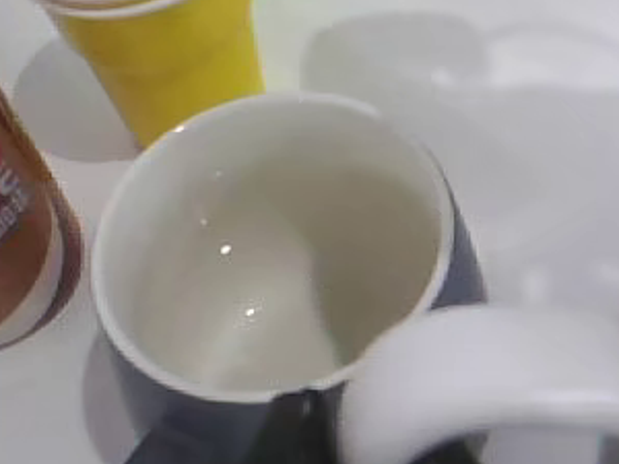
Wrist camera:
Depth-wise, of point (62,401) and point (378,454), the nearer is point (378,454).
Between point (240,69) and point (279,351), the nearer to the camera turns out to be point (279,351).
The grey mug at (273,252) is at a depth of 26.5 cm.
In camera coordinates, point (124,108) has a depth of 32.1 cm.
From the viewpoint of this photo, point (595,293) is 28.0 cm away.
